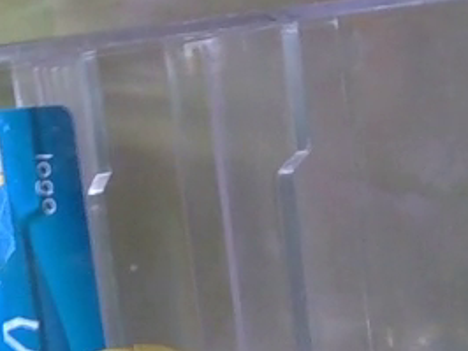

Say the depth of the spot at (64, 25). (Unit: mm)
158
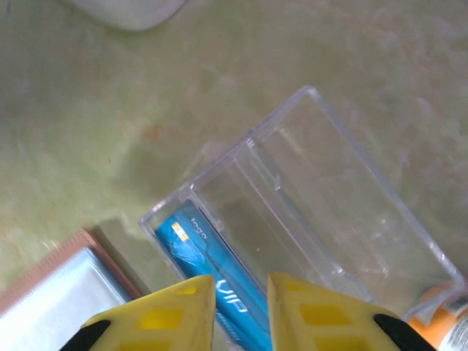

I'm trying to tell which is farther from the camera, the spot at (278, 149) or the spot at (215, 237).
spot at (278, 149)
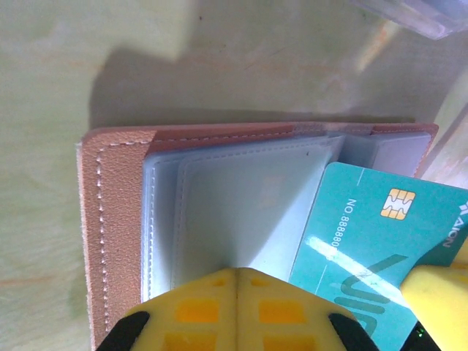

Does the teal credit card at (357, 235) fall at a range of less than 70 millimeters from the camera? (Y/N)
N
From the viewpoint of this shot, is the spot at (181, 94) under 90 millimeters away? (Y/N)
Y
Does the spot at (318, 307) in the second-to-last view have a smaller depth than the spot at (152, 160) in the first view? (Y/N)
Y
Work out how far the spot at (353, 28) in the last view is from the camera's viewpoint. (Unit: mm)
88
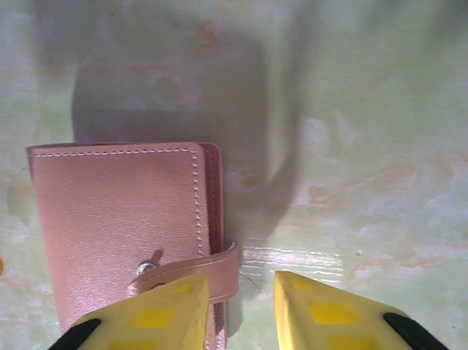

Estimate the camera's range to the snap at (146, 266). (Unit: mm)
114
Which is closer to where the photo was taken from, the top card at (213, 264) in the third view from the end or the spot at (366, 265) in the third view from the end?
top card at (213, 264) in the third view from the end
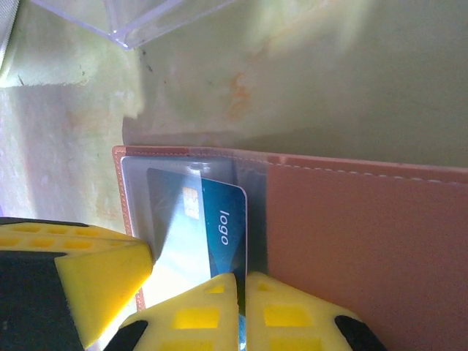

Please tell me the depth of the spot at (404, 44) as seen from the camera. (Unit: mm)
60
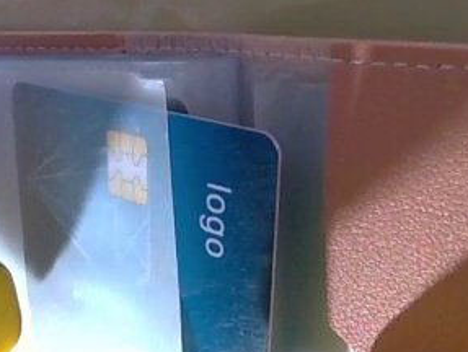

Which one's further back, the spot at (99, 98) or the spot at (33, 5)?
spot at (33, 5)
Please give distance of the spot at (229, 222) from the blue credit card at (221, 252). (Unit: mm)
5
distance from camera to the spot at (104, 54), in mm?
107
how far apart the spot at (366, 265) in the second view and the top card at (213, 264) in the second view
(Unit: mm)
98
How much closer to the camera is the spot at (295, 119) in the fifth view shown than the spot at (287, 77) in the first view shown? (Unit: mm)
89
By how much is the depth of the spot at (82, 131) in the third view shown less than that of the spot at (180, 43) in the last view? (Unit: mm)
48
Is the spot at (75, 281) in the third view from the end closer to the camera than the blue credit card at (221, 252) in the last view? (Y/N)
N
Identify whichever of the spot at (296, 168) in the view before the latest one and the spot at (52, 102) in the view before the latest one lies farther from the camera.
spot at (52, 102) in the view before the latest one
